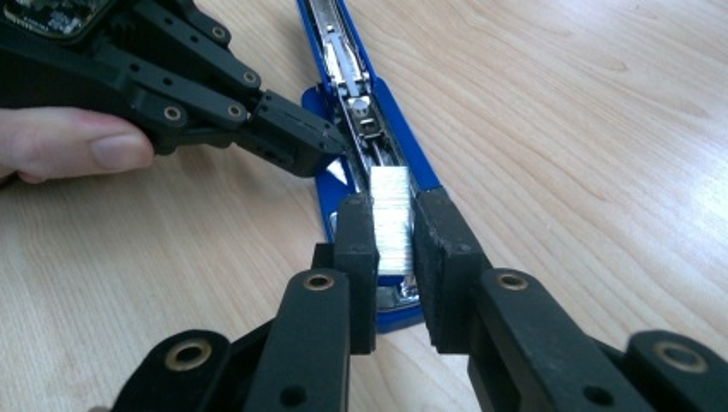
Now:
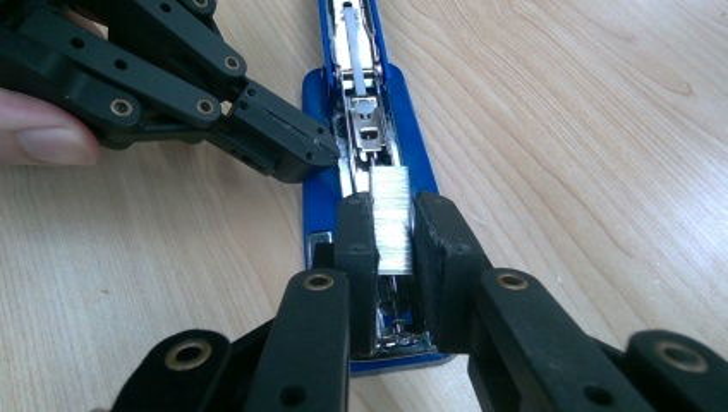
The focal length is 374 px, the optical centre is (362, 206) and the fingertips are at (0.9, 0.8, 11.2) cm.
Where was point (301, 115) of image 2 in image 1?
[310, 114]
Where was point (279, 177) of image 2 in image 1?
[296, 171]
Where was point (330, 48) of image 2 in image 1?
[323, 65]
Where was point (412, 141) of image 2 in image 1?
[404, 134]
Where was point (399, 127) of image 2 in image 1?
[391, 123]
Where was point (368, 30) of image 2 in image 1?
[351, 47]
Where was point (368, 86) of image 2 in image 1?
[359, 91]
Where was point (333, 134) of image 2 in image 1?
[337, 130]
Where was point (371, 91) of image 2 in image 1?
[363, 94]
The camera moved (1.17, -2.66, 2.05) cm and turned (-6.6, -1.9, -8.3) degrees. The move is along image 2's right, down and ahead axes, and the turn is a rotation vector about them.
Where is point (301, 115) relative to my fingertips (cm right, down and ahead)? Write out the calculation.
Match in image 1: (310, 114)
Lens distortion: small
Corrected for the turn = (310, 114) rotated by (6.6, 1.9, 8.3) degrees = (338, 61)
Parallax in y = 61 − 115 = -54 px
Pixels from centre = 61 − 206 = -145 px
Depth = (focal length × move down − pixels from centre × move ahead) / parallax = (374 × (-2.66) − (-145) × 2.05) / (-54) = (-994.84 − (-297.25)) / (-54) = -697.59 / (-54) = 12.9 cm
Right of the camera = (x − centre x) × depth / focal length = (301 − 362) × 12.9 / 374 = -2.1 cm
Down from the camera = (y − centre y) × depth / focal length = (115 − 206) × 12.9 / 374 = -3.1 cm
Offset = (right, down, depth) − fingertips = (-2.1, -3.1, 12.9) − (0.9, 0.8, 11.2) = (-3.0, -3.9, 1.7) cm
Is that point where the fingertips would close? no
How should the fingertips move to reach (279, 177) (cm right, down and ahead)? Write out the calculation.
Match in image 1: (296, 171)
Lens distortion: small
Corrected for the turn = (296, 171) rotated by (6.6, 1.9, 8.3) degrees = (317, 119)
Parallax in y = 119 − 177 = -58 px
Pixels from centre = 119 − 206 = -87 px
Depth = (focal length × move down − pixels from centre × move ahead) / parallax = (374 × (-2.66) − (-87) × 2.05) / (-58) = (-994.84 − (-178.35)) / (-58) = -816.49 / (-58) = 14.1 cm
Right of the camera = (x − centre x) × depth / focal length = (279 − 362) × 14.1 / 374 = -3.1 cm
Down from the camera = (y − centre y) × depth / focal length = (177 − 206) × 14.1 / 374 = -1.1 cm
Offset = (right, down, depth) − fingertips = (-3.1, -1.1, 14.1) − (0.9, 0.8, 11.2) = (-4.0, -1.9, 2.9) cm
Is that point where the fingertips would close? no
